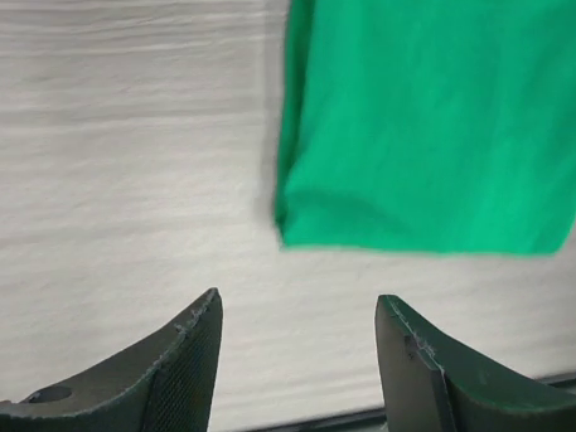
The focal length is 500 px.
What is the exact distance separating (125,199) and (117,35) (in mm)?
85

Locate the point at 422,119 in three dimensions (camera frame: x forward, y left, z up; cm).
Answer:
(29.0, -7.9, 5.7)

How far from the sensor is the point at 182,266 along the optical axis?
0.30 meters

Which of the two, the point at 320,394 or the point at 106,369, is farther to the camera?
the point at 320,394

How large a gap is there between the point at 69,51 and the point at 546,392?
25.4 centimetres

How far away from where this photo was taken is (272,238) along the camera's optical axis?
1.002 feet

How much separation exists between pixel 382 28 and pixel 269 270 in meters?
0.15

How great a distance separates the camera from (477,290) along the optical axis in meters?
0.35

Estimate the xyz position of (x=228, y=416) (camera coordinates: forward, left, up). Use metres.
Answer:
(0.348, 0.042, -0.143)

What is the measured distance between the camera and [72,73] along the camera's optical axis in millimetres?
253

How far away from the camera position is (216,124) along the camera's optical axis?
27.4cm

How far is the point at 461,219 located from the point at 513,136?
6.1 cm

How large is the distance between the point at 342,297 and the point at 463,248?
8.7cm

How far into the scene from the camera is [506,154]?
308 millimetres

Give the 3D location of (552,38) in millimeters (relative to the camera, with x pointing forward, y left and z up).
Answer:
(288, -156, 105)

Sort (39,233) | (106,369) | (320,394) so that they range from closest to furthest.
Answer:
(106,369) → (39,233) → (320,394)

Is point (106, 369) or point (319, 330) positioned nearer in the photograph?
point (106, 369)

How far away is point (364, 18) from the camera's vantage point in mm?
263

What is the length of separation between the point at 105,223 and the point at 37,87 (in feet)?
0.25

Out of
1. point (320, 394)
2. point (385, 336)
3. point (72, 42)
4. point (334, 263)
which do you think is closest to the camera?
point (385, 336)

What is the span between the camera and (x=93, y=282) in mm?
293

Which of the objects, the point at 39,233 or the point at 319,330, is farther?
the point at 319,330

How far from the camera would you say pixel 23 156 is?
0.859 feet
